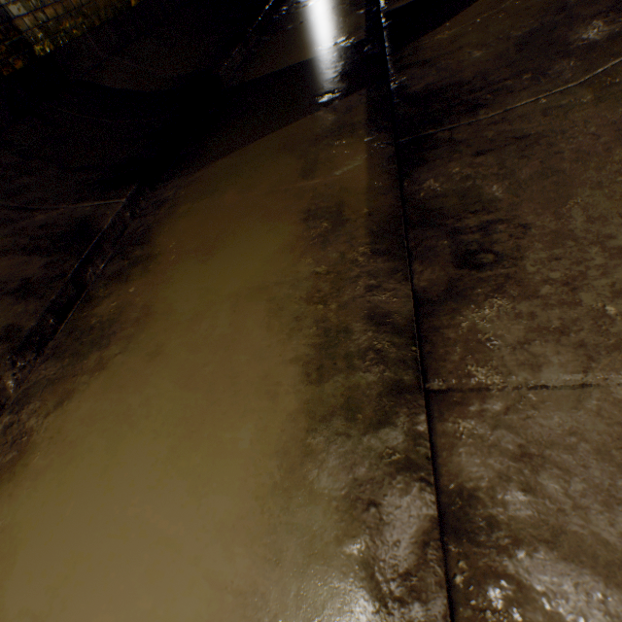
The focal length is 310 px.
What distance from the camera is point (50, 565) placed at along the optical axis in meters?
0.88

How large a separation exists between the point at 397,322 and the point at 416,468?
1.48 feet

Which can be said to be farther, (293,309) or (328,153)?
(328,153)

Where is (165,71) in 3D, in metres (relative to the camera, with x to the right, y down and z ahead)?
(-1.66, -2.74, 3.56)

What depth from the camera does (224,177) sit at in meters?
2.05

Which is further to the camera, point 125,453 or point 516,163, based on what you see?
point 516,163

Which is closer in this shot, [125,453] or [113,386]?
[125,453]

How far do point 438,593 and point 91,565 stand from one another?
35.3 inches

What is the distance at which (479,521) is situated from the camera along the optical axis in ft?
1.96

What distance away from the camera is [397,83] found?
1.91 m

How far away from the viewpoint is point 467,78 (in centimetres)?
165

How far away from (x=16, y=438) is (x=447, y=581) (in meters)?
1.51

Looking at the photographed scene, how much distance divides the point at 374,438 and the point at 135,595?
0.72 meters

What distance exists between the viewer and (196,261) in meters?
1.57

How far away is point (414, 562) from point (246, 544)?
1.33 ft

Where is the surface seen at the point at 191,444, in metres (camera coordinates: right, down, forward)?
(-0.38, 0.42, 0.99)

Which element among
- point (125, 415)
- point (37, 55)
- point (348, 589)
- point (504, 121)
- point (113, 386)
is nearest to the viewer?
point (348, 589)

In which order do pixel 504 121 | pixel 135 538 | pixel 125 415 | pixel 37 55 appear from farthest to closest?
pixel 37 55, pixel 504 121, pixel 125 415, pixel 135 538

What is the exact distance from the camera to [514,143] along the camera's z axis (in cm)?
121

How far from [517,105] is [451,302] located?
1083 mm

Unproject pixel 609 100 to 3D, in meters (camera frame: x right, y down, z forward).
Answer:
(1.08, -0.76, 1.12)

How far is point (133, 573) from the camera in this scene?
813mm

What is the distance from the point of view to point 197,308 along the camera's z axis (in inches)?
53.4
